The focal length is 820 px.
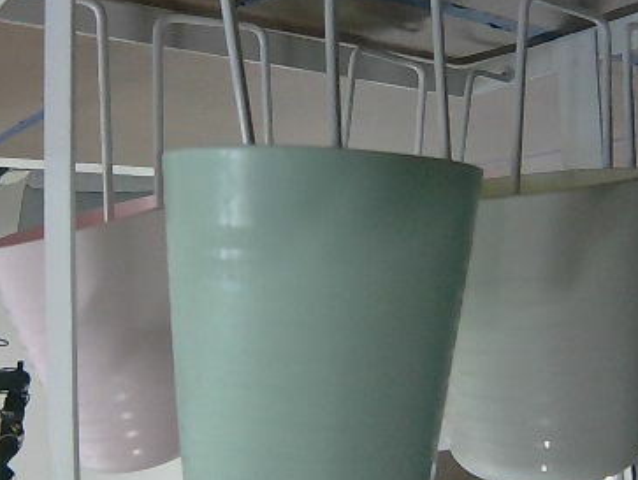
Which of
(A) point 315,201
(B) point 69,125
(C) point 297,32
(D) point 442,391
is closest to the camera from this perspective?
(A) point 315,201

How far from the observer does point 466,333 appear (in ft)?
0.73

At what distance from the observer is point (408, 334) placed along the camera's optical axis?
0.17m

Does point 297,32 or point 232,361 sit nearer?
point 232,361

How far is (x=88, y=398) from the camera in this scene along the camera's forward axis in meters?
0.26

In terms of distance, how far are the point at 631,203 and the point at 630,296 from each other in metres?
0.03

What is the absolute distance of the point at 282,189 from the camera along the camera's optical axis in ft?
0.52

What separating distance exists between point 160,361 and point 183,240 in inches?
3.95

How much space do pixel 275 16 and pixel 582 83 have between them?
0.13m

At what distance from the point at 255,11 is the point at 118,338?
135mm

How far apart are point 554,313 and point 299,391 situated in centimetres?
8.2

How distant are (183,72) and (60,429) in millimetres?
223

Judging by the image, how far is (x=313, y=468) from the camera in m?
0.17

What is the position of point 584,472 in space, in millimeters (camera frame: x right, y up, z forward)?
(71, -62, 223)

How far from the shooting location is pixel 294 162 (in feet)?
0.52

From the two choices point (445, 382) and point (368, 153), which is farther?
point (445, 382)

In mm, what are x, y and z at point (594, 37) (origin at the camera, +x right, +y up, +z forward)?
(115, 85, 340)

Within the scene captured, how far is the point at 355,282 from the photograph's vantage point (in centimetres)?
16.2

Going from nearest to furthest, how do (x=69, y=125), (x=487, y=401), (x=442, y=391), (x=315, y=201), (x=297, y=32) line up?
(x=315, y=201) < (x=442, y=391) < (x=69, y=125) < (x=487, y=401) < (x=297, y=32)

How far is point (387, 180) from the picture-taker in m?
0.16

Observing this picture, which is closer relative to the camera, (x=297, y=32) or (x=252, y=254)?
(x=252, y=254)

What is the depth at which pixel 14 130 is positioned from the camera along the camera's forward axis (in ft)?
1.66

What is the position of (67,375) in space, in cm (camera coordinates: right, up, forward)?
(-6.2, -3.3, 20.3)
